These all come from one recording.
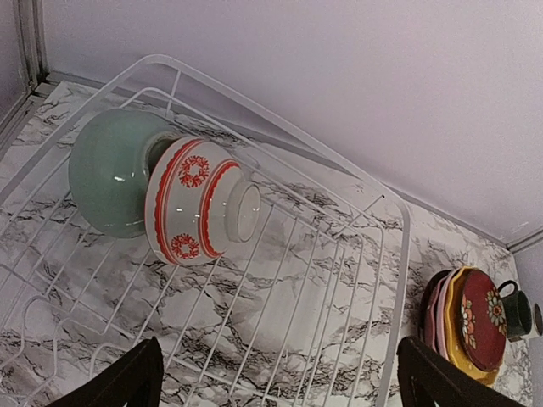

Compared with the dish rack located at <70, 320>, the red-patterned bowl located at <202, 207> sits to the right in the photo.
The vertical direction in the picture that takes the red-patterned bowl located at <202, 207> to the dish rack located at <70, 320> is down.
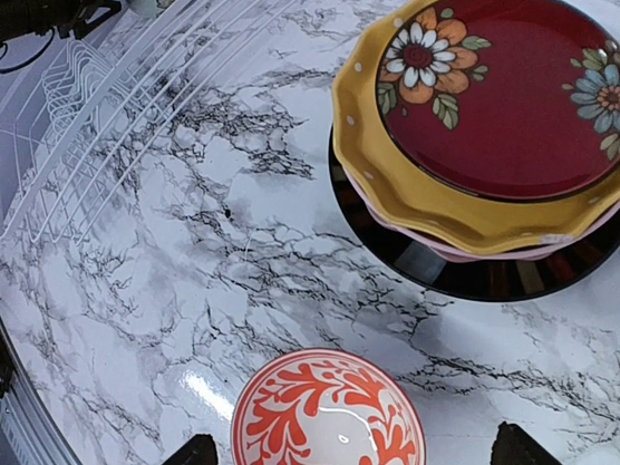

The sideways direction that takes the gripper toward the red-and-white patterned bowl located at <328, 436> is left.
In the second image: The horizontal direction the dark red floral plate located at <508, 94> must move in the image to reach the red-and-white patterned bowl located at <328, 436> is left.
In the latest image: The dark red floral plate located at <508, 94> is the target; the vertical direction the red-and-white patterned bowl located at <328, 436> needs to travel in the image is up.
